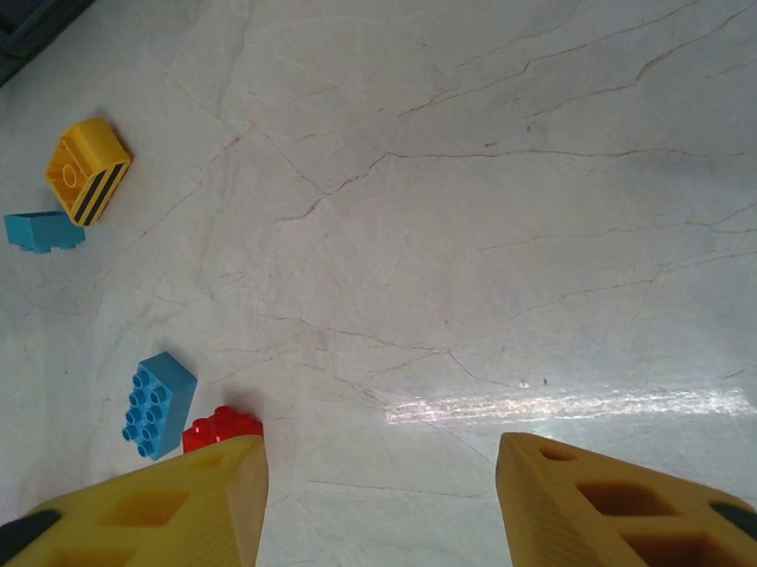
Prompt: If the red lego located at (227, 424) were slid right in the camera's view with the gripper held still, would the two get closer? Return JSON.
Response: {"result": "yes"}

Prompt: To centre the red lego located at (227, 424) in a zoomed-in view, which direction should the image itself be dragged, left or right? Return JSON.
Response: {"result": "right"}

